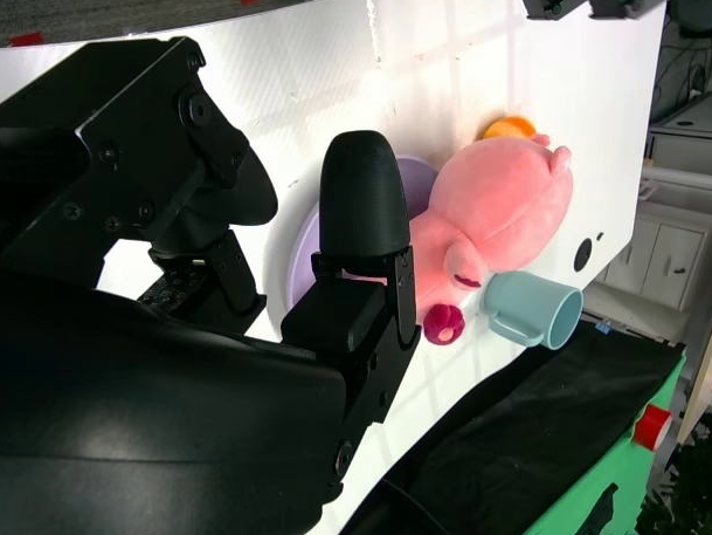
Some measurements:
Work out how far pixel (x=582, y=439) is from the camera's viewpoint. Give it in mm.
Approximately 902 mm.
Find the distance between the doll at (x=499, y=210) and the camera. Give it in mm.
Approximately 327 mm.
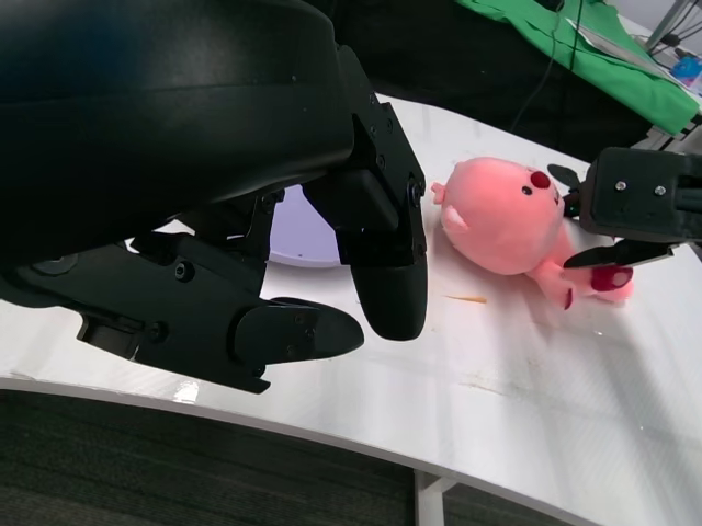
Work out how far pixel (x=294, y=323) is from the camera's viewpoint. Give it in mm.
Approximately 112 mm.
Find the distance between the doll at (x=505, y=214) and the camera. Give it in mm.
Approximately 367 mm.
